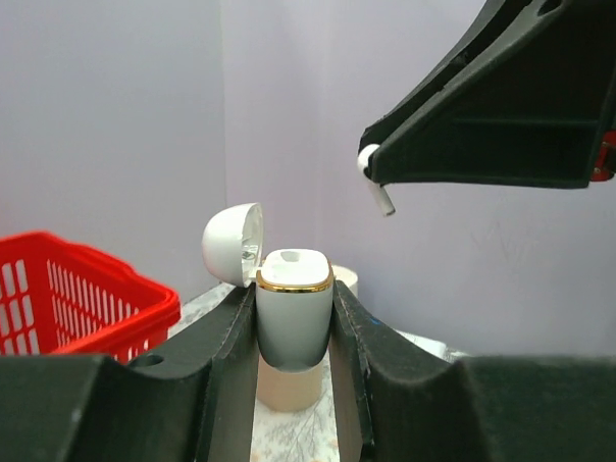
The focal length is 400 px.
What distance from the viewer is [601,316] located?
0.627 metres

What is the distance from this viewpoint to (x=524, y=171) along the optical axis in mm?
154

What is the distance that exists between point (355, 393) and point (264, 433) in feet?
1.677

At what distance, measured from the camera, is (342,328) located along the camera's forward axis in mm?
97

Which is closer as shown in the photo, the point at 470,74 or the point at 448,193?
the point at 470,74

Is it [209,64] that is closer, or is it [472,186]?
[472,186]

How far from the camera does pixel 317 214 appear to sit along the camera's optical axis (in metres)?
0.825

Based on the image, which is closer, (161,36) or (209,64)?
(161,36)

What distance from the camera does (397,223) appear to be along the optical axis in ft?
2.451

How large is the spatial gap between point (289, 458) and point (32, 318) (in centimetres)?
39.5

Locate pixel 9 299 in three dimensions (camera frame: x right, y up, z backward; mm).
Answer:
(-393, -90, -510)

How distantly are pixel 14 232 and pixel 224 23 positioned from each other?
547 mm

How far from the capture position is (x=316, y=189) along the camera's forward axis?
31.87 inches

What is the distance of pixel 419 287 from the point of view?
29.88 inches

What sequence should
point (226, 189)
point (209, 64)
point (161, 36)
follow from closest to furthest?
point (161, 36)
point (209, 64)
point (226, 189)

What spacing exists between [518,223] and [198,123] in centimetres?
62.1

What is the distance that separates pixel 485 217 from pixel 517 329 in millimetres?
206

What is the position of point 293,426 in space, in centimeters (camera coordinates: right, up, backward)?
(-2.0, -26.5, -53.4)

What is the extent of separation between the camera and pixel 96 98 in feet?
2.025

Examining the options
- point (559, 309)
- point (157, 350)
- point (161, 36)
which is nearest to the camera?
point (157, 350)

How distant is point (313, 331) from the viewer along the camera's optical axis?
0.367 feet

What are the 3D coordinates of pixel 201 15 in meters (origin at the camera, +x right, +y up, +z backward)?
(-0.204, 0.412, -0.763)

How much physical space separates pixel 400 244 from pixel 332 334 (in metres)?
0.661
